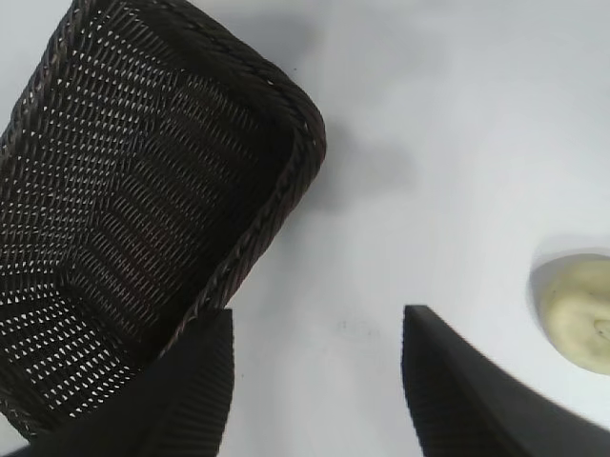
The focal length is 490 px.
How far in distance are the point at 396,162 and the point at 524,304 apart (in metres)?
0.120

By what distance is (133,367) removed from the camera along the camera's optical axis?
1.213 ft

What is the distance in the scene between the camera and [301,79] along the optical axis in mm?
353

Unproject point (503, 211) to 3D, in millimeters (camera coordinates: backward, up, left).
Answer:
(-307, 4, -122)

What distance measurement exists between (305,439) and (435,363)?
277mm

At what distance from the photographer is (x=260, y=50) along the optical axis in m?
0.364

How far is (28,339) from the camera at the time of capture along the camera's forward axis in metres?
0.352

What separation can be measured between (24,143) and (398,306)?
267 mm

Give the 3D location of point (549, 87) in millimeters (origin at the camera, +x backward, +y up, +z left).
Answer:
(-301, 80, -147)

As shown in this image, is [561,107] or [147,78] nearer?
[561,107]

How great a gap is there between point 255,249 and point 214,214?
0.117 metres

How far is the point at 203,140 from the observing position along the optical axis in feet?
1.222

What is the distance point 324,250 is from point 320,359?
0.076m

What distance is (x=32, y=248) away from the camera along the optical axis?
14.41 inches

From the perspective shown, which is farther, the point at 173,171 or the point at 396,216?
the point at 173,171

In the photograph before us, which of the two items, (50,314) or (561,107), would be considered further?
(50,314)

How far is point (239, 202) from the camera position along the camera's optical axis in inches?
14.33

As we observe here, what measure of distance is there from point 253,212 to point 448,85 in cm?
16.0

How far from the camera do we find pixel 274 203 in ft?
0.846

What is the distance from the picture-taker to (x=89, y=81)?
332 mm

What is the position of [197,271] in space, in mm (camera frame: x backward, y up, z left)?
(-375, -41, 85)
